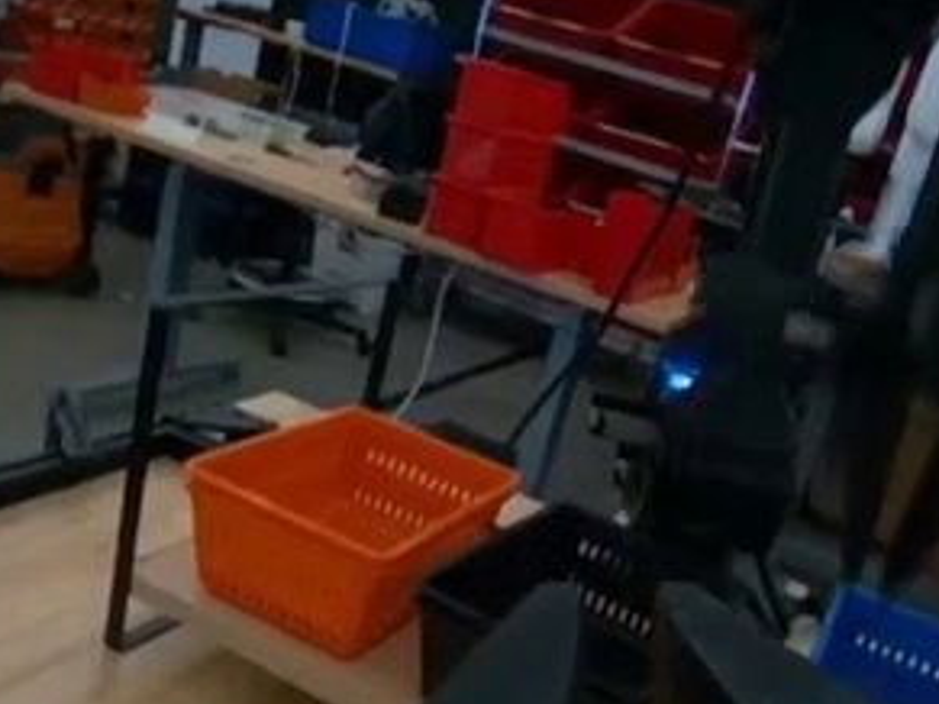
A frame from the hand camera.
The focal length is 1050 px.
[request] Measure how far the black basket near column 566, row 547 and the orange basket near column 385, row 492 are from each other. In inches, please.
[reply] I'd say 4.4in.
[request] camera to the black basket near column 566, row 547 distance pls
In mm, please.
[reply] That's 571mm.
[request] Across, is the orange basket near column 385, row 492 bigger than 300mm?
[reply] no
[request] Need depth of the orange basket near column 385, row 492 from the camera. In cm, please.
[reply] 60.2cm or so.
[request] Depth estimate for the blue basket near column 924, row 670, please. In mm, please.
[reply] It's 534mm away.
